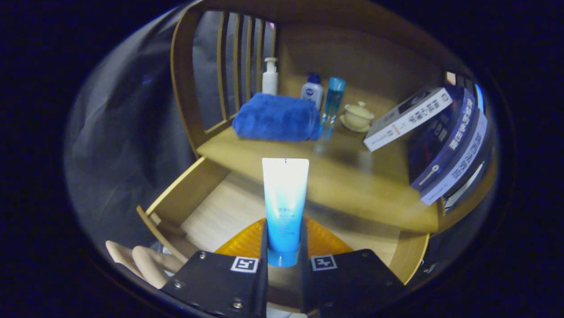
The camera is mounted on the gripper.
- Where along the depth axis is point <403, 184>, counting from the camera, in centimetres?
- 21.8 centimetres
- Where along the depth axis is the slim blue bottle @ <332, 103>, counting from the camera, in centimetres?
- 34.4 centimetres
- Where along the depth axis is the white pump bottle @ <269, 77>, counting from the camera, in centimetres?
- 34.8 centimetres
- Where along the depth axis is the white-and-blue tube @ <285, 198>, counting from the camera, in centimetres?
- 11.3 centimetres
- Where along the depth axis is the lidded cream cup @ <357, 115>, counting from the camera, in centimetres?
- 30.7 centimetres
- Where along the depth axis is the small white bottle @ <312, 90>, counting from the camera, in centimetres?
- 36.6 centimetres
